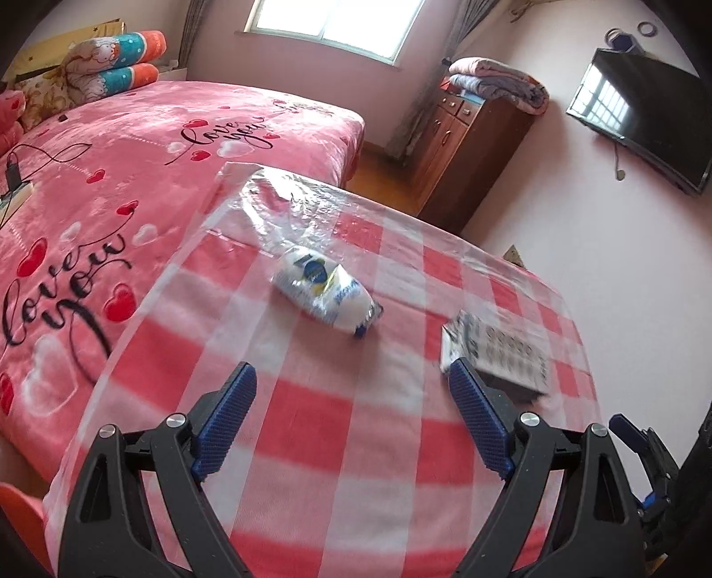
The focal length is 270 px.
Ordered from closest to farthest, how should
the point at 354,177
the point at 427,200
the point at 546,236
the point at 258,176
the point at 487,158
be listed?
1. the point at 258,176
2. the point at 546,236
3. the point at 487,158
4. the point at 427,200
5. the point at 354,177

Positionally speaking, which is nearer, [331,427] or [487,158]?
[331,427]

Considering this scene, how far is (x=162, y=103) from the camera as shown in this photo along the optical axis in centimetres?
72.1

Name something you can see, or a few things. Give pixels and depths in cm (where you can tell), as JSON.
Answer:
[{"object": "wall TV", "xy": [641, 116]}, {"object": "wooden cabinet", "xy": [467, 147], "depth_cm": 121.1}, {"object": "red-checked tablecloth", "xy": [311, 427], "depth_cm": 16.3}, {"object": "pink bed", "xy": [111, 177]}]

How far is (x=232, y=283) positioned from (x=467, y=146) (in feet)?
4.737

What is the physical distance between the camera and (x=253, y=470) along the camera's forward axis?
0.431ft

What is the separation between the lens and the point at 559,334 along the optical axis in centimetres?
34.2

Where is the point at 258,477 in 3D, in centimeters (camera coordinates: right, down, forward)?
(-5.6, 11.3, 12.9)

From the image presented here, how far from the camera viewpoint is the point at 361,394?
19.0 centimetres

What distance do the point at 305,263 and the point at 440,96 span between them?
220.4cm

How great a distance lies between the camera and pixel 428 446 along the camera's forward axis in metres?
0.177

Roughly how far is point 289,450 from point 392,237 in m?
0.260

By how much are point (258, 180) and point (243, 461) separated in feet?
1.013

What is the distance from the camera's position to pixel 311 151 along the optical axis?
652mm

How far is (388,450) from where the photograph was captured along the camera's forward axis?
16.7 centimetres

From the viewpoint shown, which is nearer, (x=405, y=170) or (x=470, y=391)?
(x=470, y=391)

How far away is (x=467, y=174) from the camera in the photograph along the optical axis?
133.1cm

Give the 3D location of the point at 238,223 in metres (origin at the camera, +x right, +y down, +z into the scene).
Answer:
(-0.115, -0.068, 0.254)
